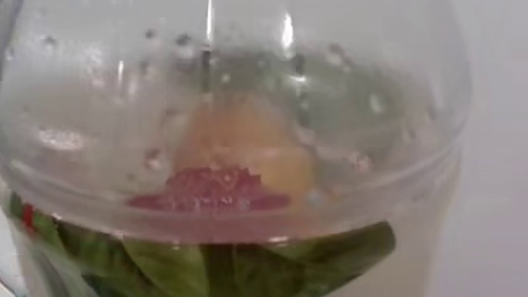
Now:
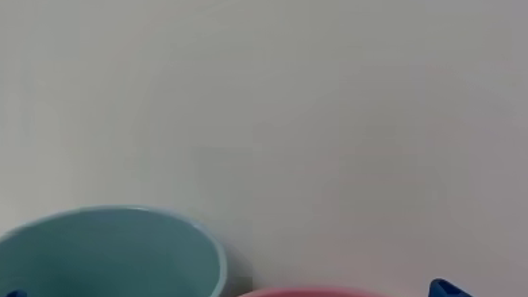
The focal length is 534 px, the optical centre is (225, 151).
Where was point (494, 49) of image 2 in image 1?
[481, 120]
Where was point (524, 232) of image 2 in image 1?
[518, 292]
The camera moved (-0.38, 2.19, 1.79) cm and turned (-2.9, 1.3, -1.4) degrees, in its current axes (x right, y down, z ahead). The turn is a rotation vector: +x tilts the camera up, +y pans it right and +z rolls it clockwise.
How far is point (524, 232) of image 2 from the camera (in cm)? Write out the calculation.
In image 1: (518, 292)
Lens distortion: small
With the camera's turn undone = (518, 292) rotated by (2.9, -1.3, 1.4) degrees = (496, 269)
Parallax in y = 269 - 232 = 37 px
Pixels from centre = 269 - 151 = 118 px
Depth = (focal length * move down - pixels from centre * move ahead) / parallax = (534 * 2.19 - 118 * 1.79) / 37 = (1169.46 - 211.22) / 37 = 958.24 / 37 = 25.9 cm
